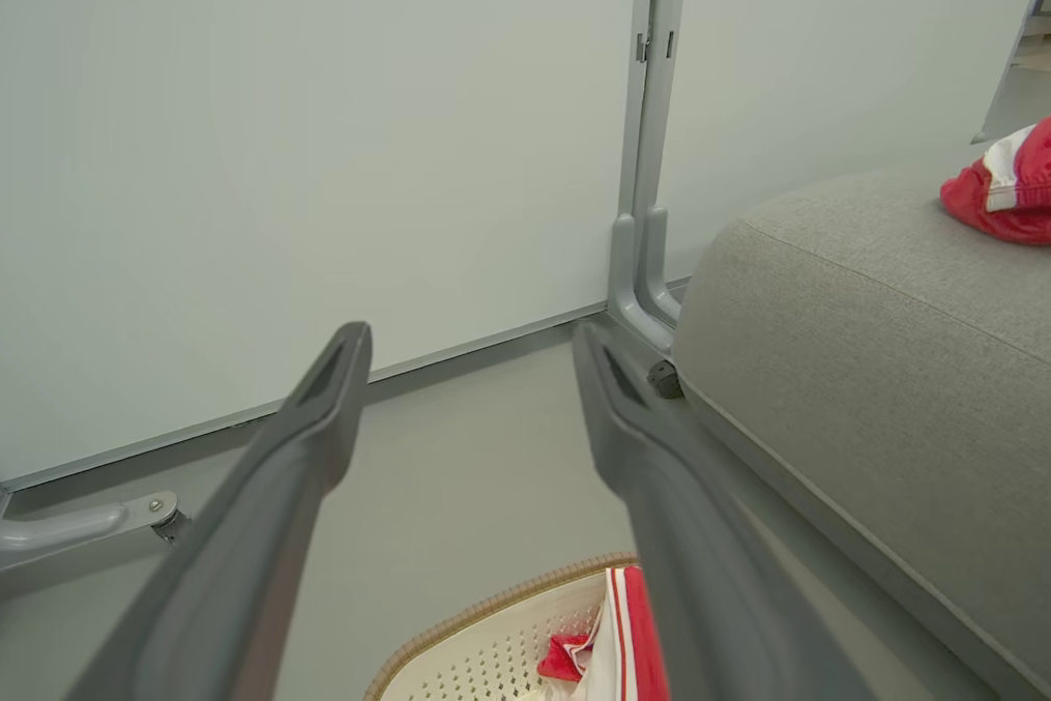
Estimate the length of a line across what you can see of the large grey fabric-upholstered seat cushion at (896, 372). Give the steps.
True size: about 43.7 cm
Opposite edges: (896, 171), (896, 597)
Size in pixels = 597 - 171 = 426 px
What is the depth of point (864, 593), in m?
0.514
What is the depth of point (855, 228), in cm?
47.7
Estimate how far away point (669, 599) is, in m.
0.065
